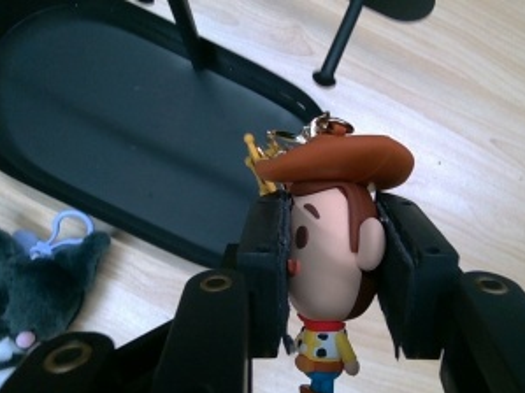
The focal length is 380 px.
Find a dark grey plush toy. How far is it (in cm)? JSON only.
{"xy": [30, 283], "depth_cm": 25.2}
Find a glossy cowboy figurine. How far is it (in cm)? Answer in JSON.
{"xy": [343, 165], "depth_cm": 9.1}
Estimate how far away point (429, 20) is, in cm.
33.1
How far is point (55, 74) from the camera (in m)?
0.300
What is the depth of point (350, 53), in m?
0.324
